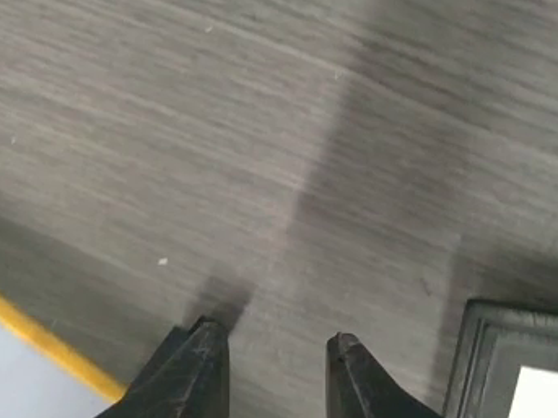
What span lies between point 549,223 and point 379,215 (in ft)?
0.134

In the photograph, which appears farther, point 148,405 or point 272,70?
point 272,70

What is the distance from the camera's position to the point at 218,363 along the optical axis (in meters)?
0.134

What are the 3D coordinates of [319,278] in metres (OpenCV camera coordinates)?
(0.011, 0.019, 0.187)

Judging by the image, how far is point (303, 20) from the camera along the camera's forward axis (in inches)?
6.71

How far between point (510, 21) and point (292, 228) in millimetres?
72

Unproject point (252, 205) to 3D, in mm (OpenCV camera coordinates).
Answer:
(-7, -1, 186)

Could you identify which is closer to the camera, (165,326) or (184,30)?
(184,30)

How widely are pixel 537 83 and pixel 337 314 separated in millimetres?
77

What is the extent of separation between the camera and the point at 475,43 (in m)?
0.163

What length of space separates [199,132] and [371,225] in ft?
0.165

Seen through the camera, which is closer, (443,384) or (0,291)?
(443,384)

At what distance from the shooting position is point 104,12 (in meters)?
0.182

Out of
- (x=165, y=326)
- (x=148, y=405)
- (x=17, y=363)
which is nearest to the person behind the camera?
(x=148, y=405)

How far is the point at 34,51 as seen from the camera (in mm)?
189

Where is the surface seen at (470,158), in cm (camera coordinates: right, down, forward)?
(4.6, -1.2, 17.0)

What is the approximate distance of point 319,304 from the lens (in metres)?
0.189

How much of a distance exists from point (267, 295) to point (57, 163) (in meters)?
0.068

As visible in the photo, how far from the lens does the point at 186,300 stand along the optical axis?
0.199 metres

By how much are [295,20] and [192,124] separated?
37 millimetres

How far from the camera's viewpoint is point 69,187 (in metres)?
0.198

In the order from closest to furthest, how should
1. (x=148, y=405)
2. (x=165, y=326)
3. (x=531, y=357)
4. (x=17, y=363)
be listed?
(x=148, y=405) → (x=531, y=357) → (x=17, y=363) → (x=165, y=326)

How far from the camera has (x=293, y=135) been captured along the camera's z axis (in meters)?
0.179
